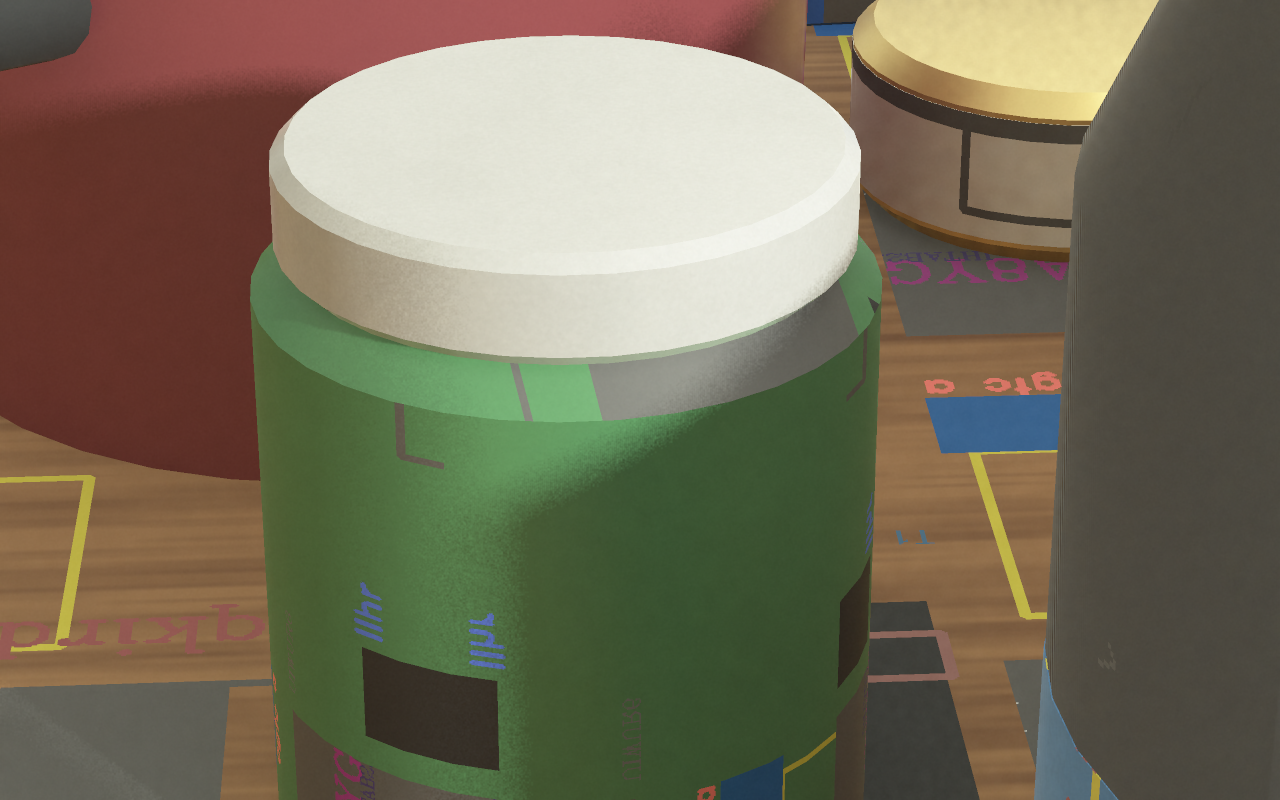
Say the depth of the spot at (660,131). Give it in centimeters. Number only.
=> 44.2
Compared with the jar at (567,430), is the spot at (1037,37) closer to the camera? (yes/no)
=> no
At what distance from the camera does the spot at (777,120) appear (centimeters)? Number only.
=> 44.5
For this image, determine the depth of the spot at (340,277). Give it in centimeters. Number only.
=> 42.0
